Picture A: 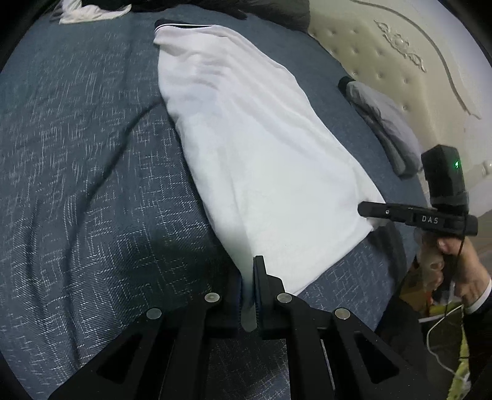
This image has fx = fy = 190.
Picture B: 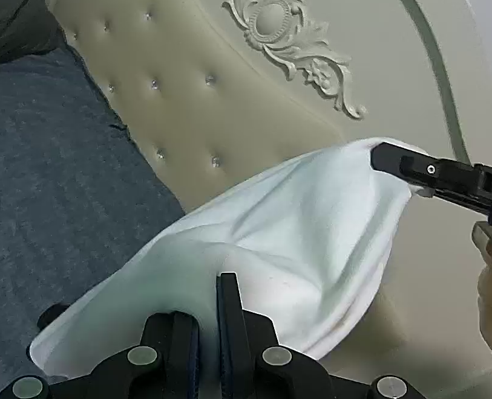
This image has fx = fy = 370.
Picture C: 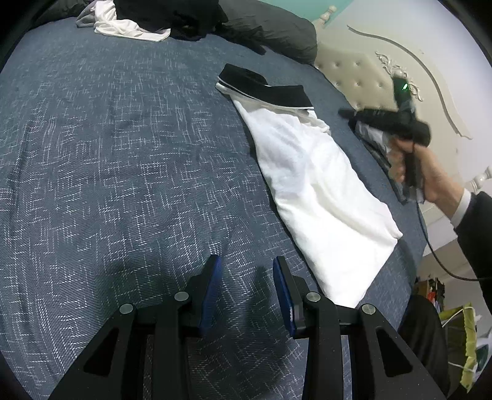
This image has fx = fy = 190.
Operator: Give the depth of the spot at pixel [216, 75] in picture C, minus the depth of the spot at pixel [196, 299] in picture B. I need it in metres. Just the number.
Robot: 0.160
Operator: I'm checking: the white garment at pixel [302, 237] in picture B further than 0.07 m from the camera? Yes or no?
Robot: yes
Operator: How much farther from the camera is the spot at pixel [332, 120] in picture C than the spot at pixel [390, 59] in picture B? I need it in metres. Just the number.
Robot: 0.072
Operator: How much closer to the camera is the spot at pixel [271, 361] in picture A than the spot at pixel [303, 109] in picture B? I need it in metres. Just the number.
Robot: 0.411
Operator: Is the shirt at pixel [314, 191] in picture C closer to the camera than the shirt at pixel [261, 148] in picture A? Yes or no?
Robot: no
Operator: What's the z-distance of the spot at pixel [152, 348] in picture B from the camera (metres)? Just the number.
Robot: 0.076
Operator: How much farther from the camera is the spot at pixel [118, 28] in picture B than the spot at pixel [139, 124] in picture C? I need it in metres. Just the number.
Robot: 0.540
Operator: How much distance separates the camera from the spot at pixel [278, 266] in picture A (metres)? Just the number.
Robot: 0.127
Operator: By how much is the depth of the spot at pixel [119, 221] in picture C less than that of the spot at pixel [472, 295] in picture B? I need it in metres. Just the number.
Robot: 0.359
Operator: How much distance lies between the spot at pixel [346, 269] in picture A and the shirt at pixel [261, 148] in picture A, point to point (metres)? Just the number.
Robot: 0.166
